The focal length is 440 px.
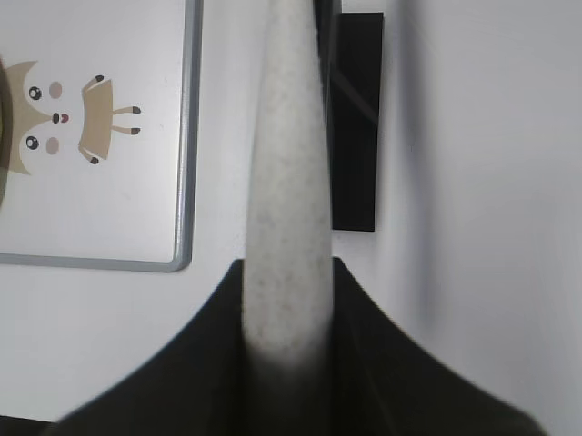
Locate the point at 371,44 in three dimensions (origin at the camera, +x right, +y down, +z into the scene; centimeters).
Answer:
(5.5, -11.0, 31.5)

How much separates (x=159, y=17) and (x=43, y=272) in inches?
8.35

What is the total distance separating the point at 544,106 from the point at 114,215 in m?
0.312

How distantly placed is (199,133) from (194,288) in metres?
0.116

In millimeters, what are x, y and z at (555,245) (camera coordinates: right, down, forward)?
(175, 30, 301)

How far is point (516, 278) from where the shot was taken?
303 millimetres

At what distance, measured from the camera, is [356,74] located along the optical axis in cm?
31.6

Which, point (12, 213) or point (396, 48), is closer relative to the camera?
point (396, 48)

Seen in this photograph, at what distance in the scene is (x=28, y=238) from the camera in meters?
0.342

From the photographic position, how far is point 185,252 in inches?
12.89

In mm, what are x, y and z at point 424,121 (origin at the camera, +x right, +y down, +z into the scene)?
(92, -56, 313)

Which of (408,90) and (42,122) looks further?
(42,122)

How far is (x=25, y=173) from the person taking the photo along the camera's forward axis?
342 millimetres

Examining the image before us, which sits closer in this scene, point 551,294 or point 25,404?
point 551,294

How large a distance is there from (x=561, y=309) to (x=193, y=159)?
0.275 meters

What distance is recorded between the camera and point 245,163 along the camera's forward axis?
1.076 ft

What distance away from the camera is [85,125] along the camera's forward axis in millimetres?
336

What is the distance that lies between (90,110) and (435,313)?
0.953 ft

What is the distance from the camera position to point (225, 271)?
0.328 meters

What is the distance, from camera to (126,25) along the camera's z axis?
33.4cm

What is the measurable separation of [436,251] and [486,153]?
74 millimetres
